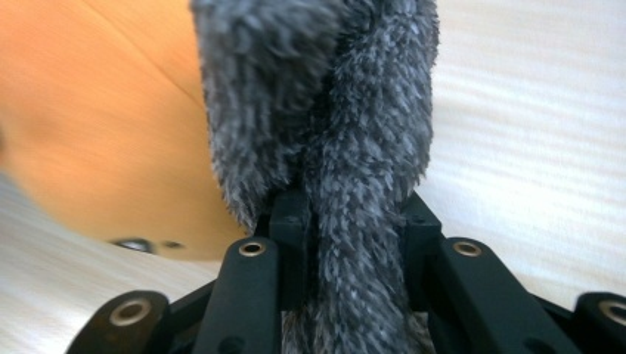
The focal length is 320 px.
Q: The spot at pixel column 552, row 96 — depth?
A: 7.4 inches
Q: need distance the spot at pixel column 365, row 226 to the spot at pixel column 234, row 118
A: 1.6 inches
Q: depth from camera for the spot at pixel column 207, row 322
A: 2.0 inches
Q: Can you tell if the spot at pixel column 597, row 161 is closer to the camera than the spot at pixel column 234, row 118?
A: No
